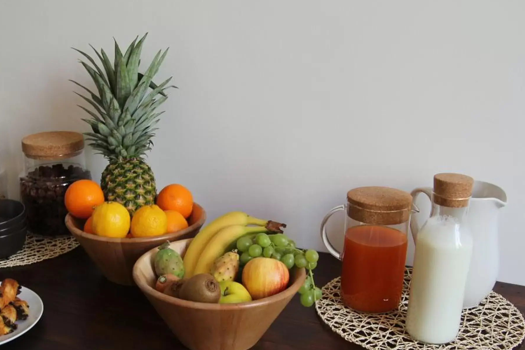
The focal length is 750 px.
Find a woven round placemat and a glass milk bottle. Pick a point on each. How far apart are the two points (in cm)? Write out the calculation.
Woven round placemat: at (396, 343), depth ≈ 124.7 cm
Glass milk bottle: at (441, 263), depth ≈ 118.4 cm
Gap across the image ≈ 14.7 cm
Depth gap = 124.7 - 118.4 = 6.3 cm
Straight-line distance = √(gap across the image² + depth gap²) = √(14.7² + 6.3²) = 16.0 cm
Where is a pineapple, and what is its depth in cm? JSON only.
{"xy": [124, 121], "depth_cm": 153.3}
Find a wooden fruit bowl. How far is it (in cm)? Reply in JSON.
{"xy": [212, 315], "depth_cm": 114.3}
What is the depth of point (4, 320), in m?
1.311
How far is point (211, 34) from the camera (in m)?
1.552
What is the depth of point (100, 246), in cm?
142.1
